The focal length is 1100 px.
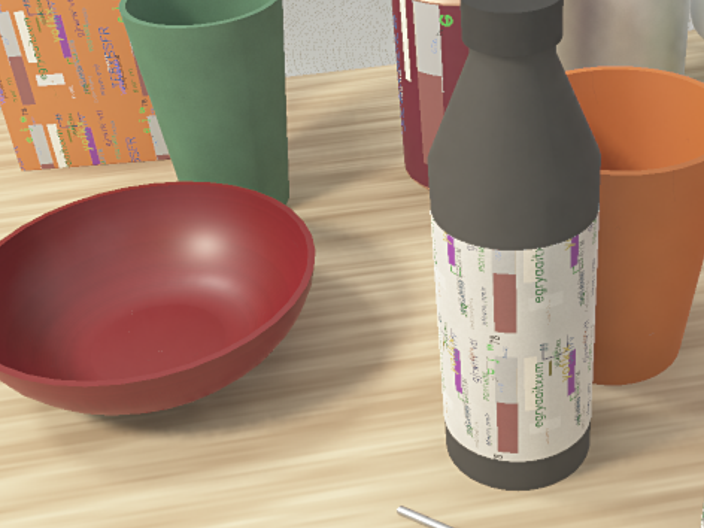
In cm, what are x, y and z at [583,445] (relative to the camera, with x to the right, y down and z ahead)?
(8.5, 6.7, 39.7)

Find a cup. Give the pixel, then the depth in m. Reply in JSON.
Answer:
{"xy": [215, 73], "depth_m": 0.507}

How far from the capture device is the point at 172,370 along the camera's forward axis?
1.324 feet

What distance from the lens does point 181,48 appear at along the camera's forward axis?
499 millimetres

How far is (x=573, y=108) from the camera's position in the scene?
328mm

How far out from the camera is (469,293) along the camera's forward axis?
35.1cm

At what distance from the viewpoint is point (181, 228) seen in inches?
20.49

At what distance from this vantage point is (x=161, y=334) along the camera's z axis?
0.487 m

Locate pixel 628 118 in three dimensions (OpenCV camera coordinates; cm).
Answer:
(11.3, -5.9, 44.1)

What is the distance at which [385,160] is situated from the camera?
0.606 m

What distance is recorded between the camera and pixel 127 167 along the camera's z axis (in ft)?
2.050

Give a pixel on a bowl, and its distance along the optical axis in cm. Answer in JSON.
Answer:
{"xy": [137, 296], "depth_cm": 51.2}

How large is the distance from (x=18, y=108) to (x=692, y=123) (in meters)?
0.364
